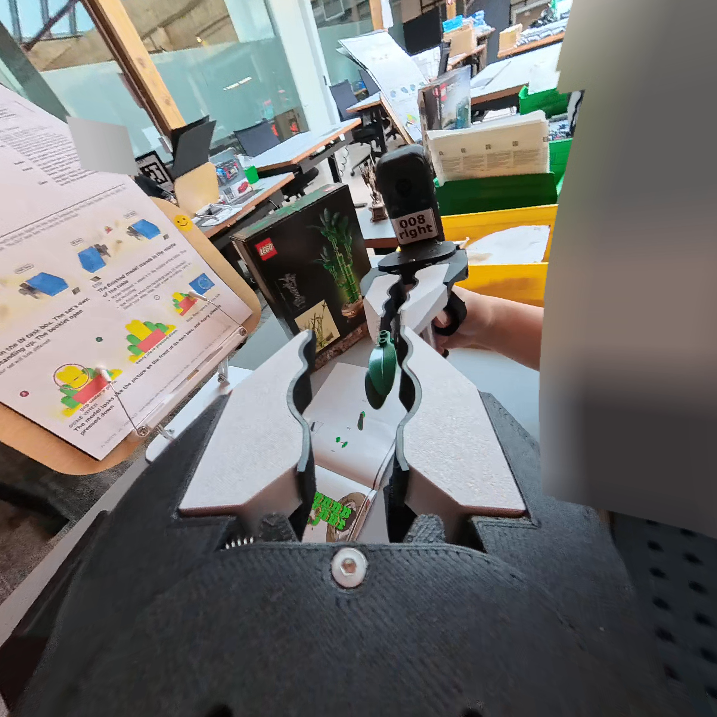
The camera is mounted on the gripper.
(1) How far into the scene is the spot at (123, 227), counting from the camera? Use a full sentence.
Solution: From the viewpoint of this photo, the spot at (123, 227) is 15.5 in away.
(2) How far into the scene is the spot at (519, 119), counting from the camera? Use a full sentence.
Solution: From the viewpoint of this photo, the spot at (519, 119) is 23.5 in away.
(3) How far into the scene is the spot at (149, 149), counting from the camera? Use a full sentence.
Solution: From the viewpoint of this photo, the spot at (149, 149) is 130.1 in away.
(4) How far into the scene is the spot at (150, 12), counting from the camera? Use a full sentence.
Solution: From the viewpoint of this photo, the spot at (150, 12) is 137.1 in away.
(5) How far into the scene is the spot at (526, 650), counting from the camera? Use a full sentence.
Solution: From the viewpoint of this photo, the spot at (526, 650) is 1.6 in away.
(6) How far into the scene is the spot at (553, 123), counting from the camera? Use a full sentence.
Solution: From the viewpoint of this photo, the spot at (553, 123) is 40.5 in away.
